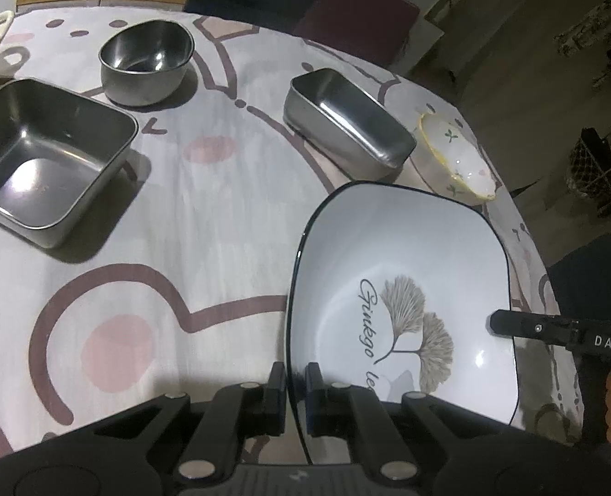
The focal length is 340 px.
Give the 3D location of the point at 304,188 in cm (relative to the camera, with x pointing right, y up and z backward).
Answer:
(-0.1, 5.3, -30.2)

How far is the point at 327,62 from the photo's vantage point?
465mm

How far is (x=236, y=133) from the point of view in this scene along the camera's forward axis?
0.979ft

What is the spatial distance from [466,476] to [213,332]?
0.588 ft

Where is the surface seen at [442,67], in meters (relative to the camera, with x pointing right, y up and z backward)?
(1.203, 1.646, -2.589)

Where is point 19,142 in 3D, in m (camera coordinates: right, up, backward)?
(-0.223, 0.094, -0.193)

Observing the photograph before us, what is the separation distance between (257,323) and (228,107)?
0.700 ft

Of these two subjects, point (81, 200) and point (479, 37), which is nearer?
point (81, 200)

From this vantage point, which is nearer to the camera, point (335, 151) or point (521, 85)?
point (335, 151)

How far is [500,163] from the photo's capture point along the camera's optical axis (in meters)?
2.371

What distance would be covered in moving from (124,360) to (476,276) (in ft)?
0.755

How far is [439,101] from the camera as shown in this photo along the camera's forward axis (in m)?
0.623

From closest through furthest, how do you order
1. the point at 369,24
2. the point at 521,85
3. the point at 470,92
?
the point at 369,24 < the point at 521,85 < the point at 470,92

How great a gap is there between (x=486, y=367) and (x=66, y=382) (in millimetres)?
265

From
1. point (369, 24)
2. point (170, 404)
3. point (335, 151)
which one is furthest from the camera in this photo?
point (369, 24)

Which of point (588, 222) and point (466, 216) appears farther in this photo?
point (588, 222)

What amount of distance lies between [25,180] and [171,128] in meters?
0.129

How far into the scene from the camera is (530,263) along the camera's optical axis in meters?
0.485

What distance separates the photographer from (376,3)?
4.962 feet

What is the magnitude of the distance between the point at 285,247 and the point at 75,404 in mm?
182

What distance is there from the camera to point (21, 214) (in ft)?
0.568

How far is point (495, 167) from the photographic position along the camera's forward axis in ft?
7.887

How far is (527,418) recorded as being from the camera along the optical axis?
0.310 metres
